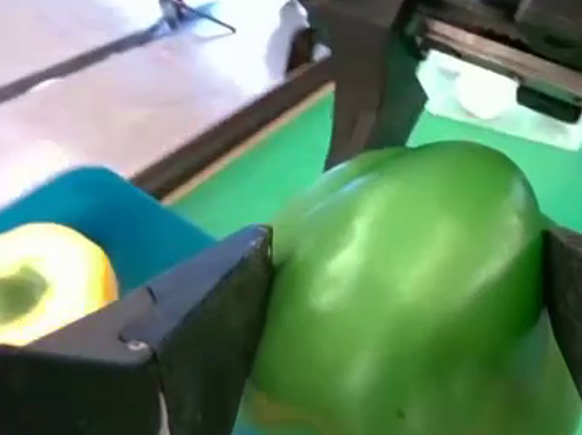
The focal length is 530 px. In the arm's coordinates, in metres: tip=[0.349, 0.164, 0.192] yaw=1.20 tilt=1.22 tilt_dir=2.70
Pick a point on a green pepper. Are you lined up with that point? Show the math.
Green pepper: at (410, 354)
Going straight down, the gripper lands at: (410, 247)
Gap right in the picture ≈ -0.002 m
Gap up in the picture ≈ -0.027 m
Picture right, in the arm's axes = (cos(yaw), sin(yaw)) = (cos(1.20), sin(1.20)) = (0.362, 0.932)
Picture up, in the arm's axes = (-sin(yaw), cos(yaw)) = (-0.932, 0.362)
Move = gap right × picture right + gap up × picture up = -0.002 × (0.362, 0.932) + (-0.027) × (-0.932, 0.362) = (0.024, -0.012) m
Target = tip + move = (0.349, 0.164) + (0.024, -0.012) = (0.373, 0.152) m
Length of the move = √(0.024² + (-0.012)²) = 0.027 m
Lined up (within 0.02 m)? 0.027 ≥ 0.02, so no
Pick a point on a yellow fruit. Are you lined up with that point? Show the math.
Yellow fruit: at (26, 279)
Going straight down, the gripper lands at: (410, 247)
Gap right in the picture ≈ -0.130 m
Gap up in the picture ≈ 0.062 m (measured parallel to the ground, though from here the point appears below the landing spot)
Picture right, in the arm's axes = (cos(yaw), sin(yaw)) = (cos(1.20), sin(1.20)) = (0.362, 0.932)
Picture up, in the arm's axes = (-sin(yaw), cos(yaw)) = (-0.932, 0.362)
Move = gap right × picture right + gap up × picture up = -0.130 × (0.362, 0.932) + 0.062 × (-0.932, 0.362) = (-0.105, -0.099) m
Target = tip + move = (0.349, 0.164) + (-0.105, -0.099) = (0.244, 0.065) m
Length of the move = √((-0.105)² + (-0.099)²) = 0.144 m
Lined up (within 0.02 m)? 0.144 ≥ 0.02, so no
